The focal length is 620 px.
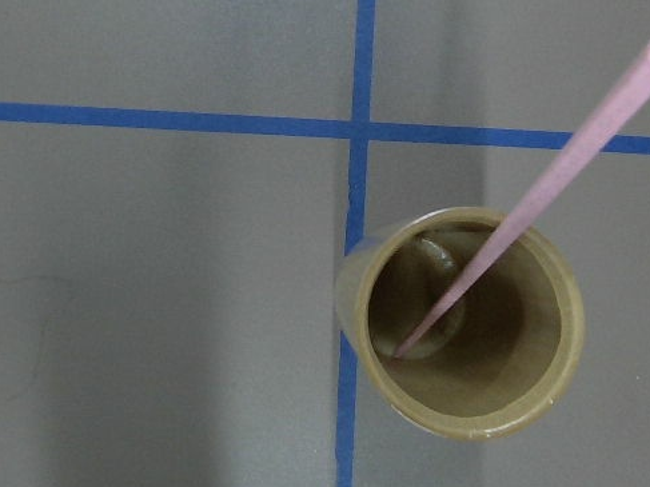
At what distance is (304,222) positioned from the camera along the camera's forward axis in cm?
34.3

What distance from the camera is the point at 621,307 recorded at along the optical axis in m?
0.35

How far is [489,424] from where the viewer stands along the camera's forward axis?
0.22 metres

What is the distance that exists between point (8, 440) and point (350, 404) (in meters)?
0.19

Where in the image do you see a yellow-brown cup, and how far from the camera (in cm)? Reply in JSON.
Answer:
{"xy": [465, 327], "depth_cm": 33.0}

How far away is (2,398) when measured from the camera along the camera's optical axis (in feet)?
1.10

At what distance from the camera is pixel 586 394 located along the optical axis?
1.152ft

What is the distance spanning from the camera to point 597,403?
35.1 cm

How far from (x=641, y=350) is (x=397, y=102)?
0.20 meters

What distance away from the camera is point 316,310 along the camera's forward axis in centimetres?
34.3

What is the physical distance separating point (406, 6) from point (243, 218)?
15.0 cm

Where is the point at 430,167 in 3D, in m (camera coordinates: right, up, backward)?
(0.059, 0.043, -0.347)

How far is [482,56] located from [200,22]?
15.9 cm

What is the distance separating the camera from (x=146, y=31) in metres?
0.34

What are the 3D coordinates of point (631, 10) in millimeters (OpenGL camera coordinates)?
(175, 133, -353)
